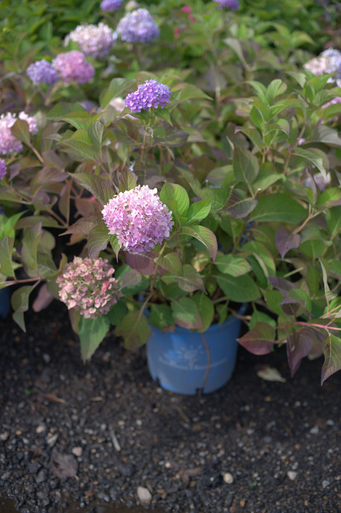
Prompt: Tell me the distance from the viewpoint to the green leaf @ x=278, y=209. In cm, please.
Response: About 148.1 cm.

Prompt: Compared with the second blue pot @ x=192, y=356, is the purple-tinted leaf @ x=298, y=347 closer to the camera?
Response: yes

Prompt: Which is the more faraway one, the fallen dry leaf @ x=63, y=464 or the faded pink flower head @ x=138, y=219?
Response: The farther one is the fallen dry leaf.

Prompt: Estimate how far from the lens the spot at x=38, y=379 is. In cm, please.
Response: That's 183.7 cm.

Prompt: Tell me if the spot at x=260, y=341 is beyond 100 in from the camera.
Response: no

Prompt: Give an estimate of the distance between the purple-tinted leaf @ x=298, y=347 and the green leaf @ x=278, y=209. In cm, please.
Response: It's about 31.5 cm.

